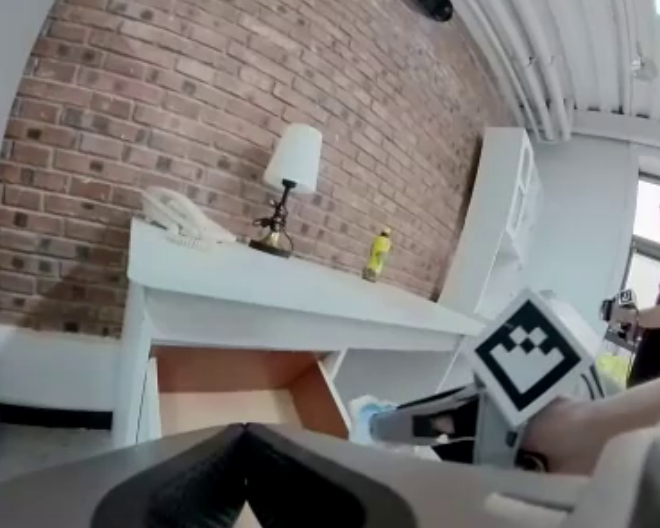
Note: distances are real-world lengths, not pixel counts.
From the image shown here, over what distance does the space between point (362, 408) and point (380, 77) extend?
134.3 cm

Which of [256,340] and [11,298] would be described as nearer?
[256,340]

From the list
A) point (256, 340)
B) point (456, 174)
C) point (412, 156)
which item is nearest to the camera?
point (256, 340)

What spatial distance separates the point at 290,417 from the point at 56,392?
792mm

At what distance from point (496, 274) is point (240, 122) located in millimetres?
1879

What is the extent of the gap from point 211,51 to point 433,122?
1230mm

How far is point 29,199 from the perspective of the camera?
1.396 feet

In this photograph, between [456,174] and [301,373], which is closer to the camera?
[301,373]

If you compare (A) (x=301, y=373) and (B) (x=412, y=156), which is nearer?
(A) (x=301, y=373)

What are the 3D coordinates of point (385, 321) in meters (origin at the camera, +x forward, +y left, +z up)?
(0.403, -0.083, -0.082)

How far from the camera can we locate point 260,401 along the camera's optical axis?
0.42 meters

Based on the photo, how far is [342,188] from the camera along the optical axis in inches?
44.88

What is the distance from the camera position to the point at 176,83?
63.1cm

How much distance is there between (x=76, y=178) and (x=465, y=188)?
2.15m

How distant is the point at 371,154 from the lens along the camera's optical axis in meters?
1.21

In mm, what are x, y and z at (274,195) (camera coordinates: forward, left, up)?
(934, 186, 242)

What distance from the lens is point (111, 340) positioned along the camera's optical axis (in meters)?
0.63

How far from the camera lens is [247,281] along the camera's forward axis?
296mm

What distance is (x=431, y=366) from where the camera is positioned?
83.4 centimetres

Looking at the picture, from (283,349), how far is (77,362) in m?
0.72

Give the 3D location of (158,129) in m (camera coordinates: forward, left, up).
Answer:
(0.631, 0.456, 0.400)

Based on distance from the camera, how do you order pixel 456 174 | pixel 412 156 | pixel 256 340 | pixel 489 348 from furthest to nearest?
pixel 456 174 > pixel 412 156 > pixel 256 340 > pixel 489 348

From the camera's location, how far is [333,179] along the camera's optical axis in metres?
1.10
